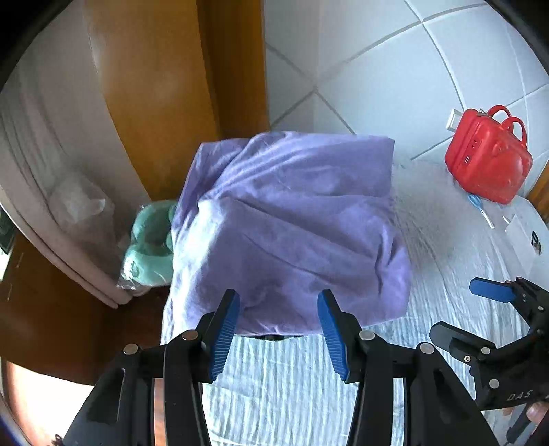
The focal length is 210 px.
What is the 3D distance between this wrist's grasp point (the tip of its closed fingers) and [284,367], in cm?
19.4

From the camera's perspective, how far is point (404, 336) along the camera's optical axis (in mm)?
255

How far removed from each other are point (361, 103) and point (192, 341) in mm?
656

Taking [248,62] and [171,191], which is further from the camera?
[171,191]

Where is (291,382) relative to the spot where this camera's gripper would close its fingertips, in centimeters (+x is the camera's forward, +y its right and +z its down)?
(10.8, 2.3, 16.9)

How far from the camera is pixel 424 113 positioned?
444 mm

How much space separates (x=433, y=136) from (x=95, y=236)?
1.439 meters

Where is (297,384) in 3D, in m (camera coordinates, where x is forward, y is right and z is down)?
(0.235, 0.030, 0.206)

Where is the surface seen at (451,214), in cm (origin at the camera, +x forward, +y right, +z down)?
(38.9, 43.9, -5.0)

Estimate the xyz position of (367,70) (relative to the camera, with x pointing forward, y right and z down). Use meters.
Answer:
(0.399, 0.248, -0.444)

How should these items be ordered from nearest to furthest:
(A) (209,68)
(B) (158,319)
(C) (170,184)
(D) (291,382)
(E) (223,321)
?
(E) (223,321) → (D) (291,382) → (A) (209,68) → (C) (170,184) → (B) (158,319)

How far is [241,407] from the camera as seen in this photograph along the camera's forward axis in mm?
219

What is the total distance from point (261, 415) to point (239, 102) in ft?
2.148

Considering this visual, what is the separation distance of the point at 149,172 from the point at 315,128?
533 millimetres

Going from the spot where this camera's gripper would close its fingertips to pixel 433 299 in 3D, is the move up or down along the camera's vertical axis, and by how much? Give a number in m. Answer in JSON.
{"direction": "down", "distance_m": 0.079}

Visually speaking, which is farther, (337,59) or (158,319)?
(158,319)

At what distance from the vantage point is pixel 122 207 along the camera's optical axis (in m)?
0.790

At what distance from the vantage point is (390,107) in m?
0.470

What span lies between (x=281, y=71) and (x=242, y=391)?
68.3cm

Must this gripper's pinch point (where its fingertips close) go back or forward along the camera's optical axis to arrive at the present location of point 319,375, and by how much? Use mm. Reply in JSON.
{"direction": "forward", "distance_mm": 109}

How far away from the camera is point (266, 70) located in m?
0.424

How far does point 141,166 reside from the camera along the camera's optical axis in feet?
1.717

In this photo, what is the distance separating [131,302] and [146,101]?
1233mm

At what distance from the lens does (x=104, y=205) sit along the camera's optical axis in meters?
0.697

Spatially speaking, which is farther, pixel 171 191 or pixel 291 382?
pixel 171 191

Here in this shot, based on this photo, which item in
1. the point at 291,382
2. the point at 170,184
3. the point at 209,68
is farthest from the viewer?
the point at 170,184

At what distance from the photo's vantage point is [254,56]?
0.363 m
